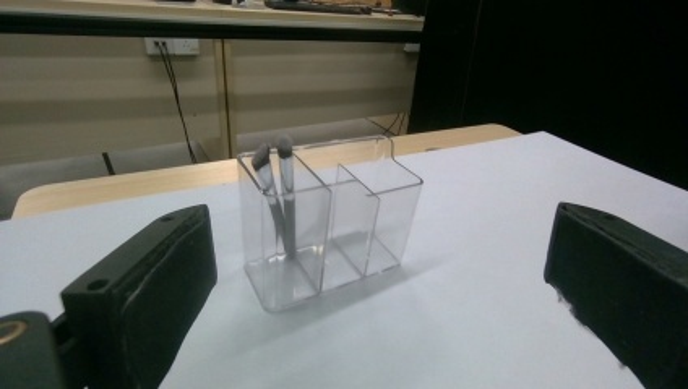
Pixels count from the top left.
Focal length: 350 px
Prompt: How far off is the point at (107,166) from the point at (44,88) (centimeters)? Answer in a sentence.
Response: The point at (44,88) and the point at (107,166) sit about 60.5 cm from each other.

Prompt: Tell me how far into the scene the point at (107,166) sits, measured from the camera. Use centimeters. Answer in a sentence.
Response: From the lens, the point at (107,166) is about 164.6 cm away.

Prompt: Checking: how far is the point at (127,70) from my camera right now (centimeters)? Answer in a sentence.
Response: The depth of the point at (127,70) is 119.6 cm.

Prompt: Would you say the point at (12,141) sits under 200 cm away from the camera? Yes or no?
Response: Yes

